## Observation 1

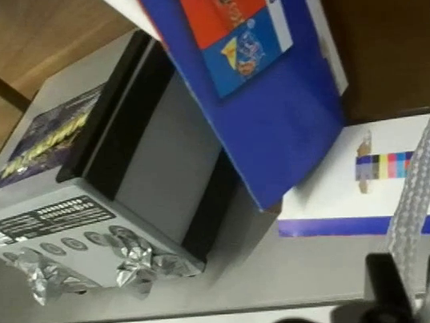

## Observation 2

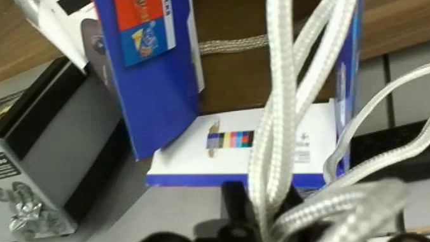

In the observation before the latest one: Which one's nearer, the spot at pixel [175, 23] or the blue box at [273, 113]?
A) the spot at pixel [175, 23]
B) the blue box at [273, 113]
A) the spot at pixel [175, 23]
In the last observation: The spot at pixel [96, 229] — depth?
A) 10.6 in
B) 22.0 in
B) 22.0 in
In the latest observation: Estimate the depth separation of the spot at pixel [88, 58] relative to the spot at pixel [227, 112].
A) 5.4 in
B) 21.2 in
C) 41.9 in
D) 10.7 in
A) 5.4 in
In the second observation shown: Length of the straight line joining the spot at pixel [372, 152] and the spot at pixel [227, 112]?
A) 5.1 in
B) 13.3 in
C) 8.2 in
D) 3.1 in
A) 5.1 in
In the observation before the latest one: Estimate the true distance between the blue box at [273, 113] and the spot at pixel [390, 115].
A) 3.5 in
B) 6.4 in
A) 3.5 in
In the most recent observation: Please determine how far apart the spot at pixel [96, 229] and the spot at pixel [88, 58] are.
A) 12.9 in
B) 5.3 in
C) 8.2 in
C) 8.2 in
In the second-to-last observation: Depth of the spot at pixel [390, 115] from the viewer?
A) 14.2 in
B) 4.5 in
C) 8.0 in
A) 14.2 in
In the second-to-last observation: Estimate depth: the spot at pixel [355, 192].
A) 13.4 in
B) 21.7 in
A) 13.4 in
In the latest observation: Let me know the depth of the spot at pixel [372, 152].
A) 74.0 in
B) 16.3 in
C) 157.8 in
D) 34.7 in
B) 16.3 in
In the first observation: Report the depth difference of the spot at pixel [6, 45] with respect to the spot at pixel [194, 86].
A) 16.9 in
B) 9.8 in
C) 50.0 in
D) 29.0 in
A) 16.9 in
